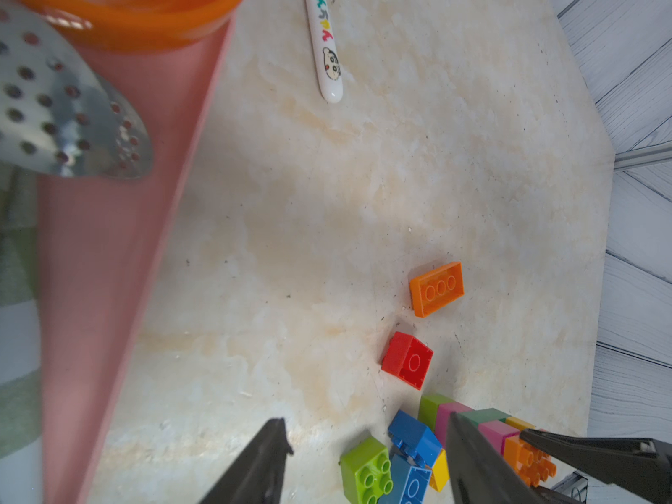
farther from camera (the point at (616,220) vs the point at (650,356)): the point at (616,220)
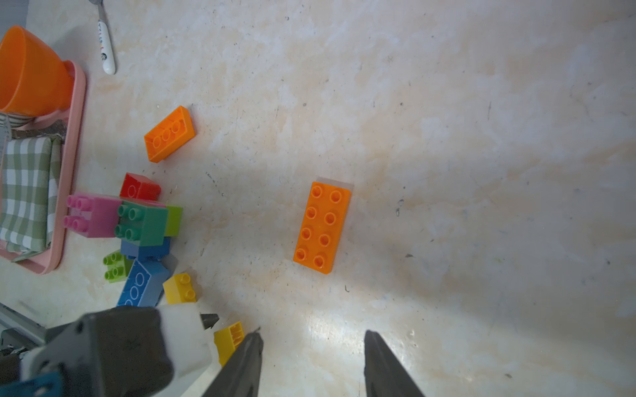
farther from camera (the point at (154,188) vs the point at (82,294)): the point at (82,294)
